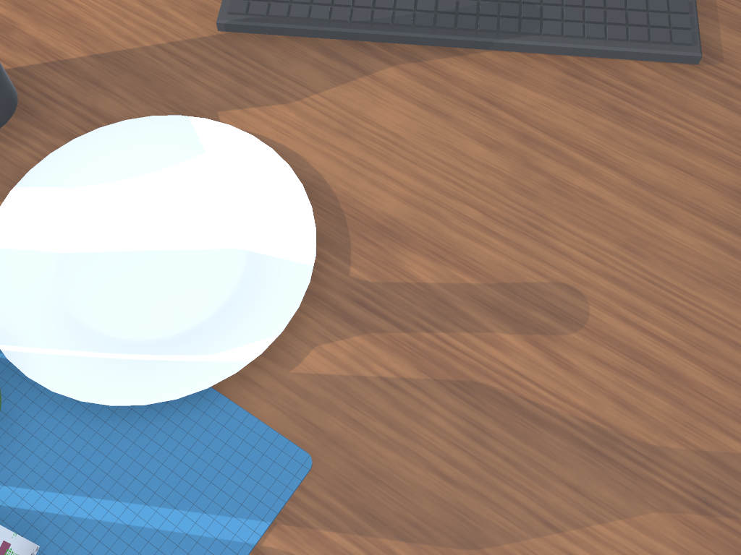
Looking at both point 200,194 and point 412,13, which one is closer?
point 200,194

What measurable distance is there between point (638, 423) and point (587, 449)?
4.2 centimetres

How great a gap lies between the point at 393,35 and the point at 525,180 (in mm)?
186

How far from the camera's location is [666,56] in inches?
28.89

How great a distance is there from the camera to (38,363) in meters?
0.594

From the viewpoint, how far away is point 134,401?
1.895 ft

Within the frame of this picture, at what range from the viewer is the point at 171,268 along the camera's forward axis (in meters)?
0.641

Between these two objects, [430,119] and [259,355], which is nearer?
[259,355]

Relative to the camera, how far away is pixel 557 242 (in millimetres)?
654

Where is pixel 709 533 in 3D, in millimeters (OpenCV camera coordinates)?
(222, 168, 546)

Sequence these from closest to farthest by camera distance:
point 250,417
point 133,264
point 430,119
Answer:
point 250,417
point 133,264
point 430,119

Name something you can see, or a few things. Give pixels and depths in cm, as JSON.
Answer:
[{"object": "plate", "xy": [151, 259], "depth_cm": 64.5}]

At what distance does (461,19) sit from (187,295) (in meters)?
0.350

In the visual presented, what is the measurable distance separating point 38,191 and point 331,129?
9.58 inches

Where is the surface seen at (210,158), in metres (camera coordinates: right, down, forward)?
(-0.131, -0.098, 0.683)

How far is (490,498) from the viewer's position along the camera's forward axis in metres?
0.559

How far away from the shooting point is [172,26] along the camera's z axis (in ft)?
2.535

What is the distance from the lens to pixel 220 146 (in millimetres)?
687
